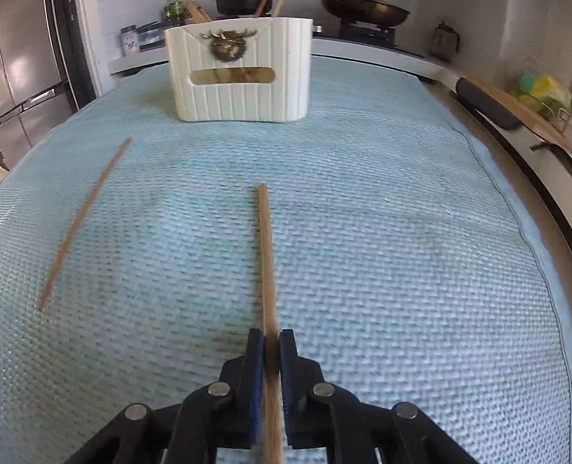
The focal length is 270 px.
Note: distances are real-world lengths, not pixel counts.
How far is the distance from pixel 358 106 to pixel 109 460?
0.422 m

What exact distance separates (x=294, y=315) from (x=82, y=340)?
0.124 m

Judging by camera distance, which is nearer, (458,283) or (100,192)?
(458,283)

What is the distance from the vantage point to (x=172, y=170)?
22.2 cm

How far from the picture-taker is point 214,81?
258mm

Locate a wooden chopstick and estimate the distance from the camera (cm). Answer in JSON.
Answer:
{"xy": [266, 251], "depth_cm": 16.1}

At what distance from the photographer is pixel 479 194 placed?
0.226 m

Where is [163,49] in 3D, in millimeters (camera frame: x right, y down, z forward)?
(-346, -564, 607)

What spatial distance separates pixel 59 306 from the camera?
0.124 m

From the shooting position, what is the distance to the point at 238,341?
0.123 meters

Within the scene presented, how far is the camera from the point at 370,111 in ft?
1.111

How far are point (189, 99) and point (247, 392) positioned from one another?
30.6 cm

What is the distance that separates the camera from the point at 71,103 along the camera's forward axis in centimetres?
65.7

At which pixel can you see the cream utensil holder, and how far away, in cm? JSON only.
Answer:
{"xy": [239, 81], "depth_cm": 25.7}

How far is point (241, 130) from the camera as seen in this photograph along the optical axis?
276mm

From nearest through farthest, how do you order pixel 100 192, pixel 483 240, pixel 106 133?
pixel 483 240, pixel 100 192, pixel 106 133

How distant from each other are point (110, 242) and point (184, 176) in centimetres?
8.4

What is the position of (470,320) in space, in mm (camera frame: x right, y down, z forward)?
(117, 51, 133)

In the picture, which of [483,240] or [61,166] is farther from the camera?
[61,166]

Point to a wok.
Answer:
(364,4)
